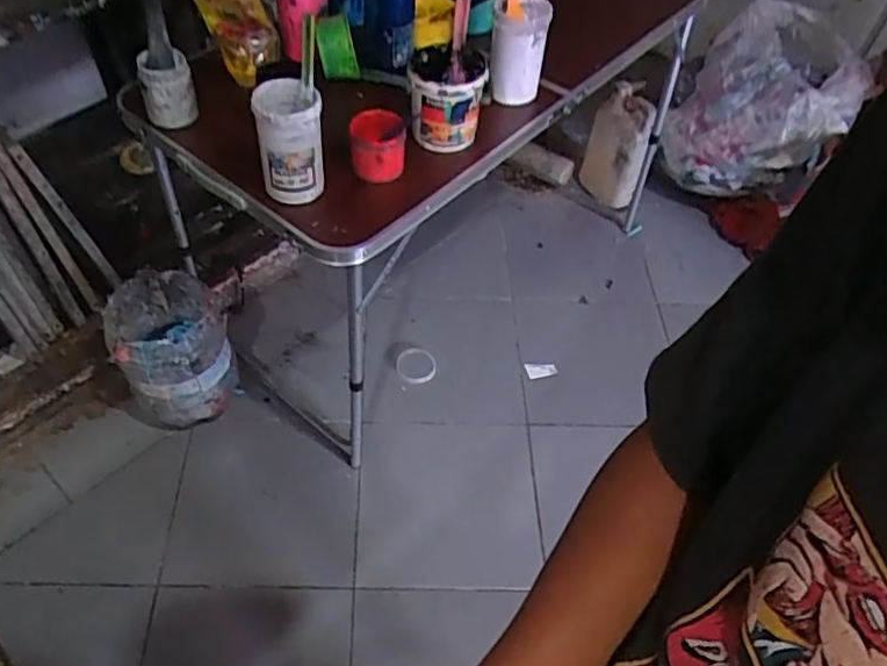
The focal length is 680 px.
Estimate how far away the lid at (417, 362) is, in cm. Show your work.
Endpoints: (395, 366), (436, 366)
Real span ≈ 10.6 cm
Span in the image = 436 − 395 = 41 px
Depth = focal length × real span / span in the image = 680 × 10.6 / 41 = 175.8 cm
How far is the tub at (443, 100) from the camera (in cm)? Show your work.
Endpoints: (447, 46), (447, 154)
Real span ≈ 17.5 cm
Span in the image = 154 − 46 = 108 px
Depth = focal length × real span / span in the image = 680 × 17.5 / 108 = 110.2 cm
